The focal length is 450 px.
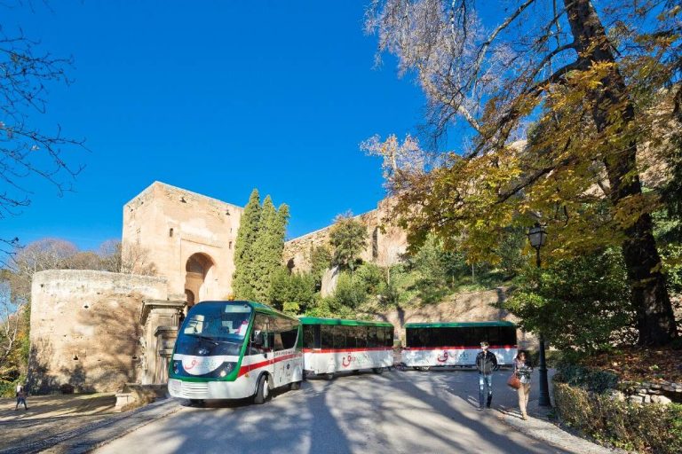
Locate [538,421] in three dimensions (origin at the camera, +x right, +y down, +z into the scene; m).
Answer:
(3.71, 3.66, 8.37)

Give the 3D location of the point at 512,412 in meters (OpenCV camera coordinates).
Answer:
(3.60, 3.90, 9.34)

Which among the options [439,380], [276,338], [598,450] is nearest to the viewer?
[598,450]

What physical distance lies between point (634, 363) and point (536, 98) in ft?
16.3

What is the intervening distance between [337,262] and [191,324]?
28587mm

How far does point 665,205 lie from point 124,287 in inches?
1051

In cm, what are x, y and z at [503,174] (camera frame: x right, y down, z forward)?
(290, -94, 796)

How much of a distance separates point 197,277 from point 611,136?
41326 mm

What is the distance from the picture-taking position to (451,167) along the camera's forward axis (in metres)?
9.48

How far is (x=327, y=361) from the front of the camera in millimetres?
17031

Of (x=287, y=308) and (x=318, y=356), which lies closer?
(x=318, y=356)

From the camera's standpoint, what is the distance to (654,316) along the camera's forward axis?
8.37m

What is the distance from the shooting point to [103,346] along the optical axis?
25188mm

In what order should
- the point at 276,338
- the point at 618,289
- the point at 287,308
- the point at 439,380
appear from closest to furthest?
1. the point at 618,289
2. the point at 276,338
3. the point at 439,380
4. the point at 287,308

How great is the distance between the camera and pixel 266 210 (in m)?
43.2

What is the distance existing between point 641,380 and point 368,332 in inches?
549

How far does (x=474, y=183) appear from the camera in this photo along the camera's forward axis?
9008mm

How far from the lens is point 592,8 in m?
9.01

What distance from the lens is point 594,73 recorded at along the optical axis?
714 cm

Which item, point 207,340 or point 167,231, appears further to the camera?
point 167,231

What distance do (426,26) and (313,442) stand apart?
8875mm

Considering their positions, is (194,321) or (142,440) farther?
(194,321)

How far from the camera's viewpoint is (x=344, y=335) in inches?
715
